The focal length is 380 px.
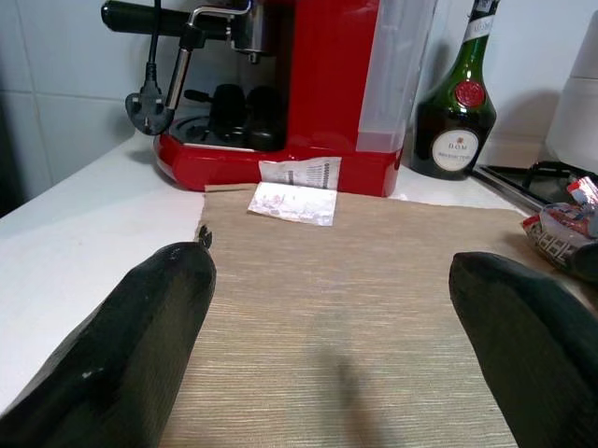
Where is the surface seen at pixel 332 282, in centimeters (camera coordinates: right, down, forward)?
(1.9, 3.6, 24.1)

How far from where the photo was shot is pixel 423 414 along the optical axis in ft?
0.513

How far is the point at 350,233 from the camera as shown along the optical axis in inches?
12.29

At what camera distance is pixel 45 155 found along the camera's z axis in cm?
56.7

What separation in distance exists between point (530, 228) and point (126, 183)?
0.360 metres

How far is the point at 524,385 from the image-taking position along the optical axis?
7.2 cm

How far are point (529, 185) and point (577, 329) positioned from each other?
0.474 meters

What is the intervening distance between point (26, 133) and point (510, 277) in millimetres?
663

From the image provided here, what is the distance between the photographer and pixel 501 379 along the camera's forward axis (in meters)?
0.080

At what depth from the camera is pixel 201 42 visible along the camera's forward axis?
0.331 meters

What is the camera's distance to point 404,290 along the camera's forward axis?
24.3 centimetres

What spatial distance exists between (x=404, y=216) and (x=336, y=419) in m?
0.246

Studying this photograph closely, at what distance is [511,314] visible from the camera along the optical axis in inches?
2.92

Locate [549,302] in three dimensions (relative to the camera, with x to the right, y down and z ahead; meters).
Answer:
(0.044, 0.014, 0.067)

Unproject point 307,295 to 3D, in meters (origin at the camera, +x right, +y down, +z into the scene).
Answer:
(0.004, 0.041, 0.225)

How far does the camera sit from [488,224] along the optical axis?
14.45 inches

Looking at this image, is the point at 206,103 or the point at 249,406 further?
the point at 206,103

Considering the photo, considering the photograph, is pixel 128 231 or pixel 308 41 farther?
pixel 308 41

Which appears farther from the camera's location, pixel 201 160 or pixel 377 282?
pixel 201 160

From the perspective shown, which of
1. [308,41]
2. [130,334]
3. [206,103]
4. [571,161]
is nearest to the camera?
[130,334]

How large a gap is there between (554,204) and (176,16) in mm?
387

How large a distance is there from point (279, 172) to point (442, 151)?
0.244 meters

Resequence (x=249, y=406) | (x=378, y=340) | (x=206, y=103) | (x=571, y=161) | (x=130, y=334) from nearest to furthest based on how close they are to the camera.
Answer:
(x=130, y=334), (x=249, y=406), (x=378, y=340), (x=571, y=161), (x=206, y=103)
